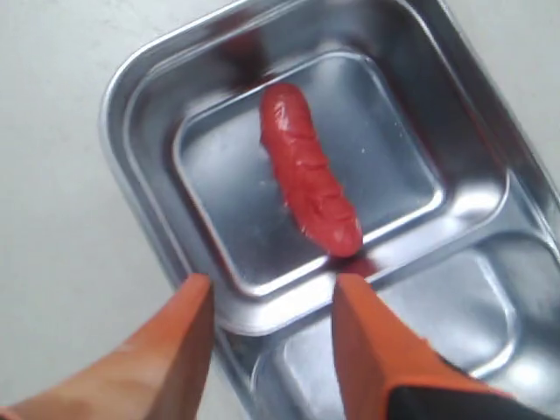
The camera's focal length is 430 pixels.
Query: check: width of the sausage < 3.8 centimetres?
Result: yes
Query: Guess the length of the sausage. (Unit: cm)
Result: roughly 9.1 centimetres
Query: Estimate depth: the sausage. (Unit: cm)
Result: roughly 20.6 centimetres
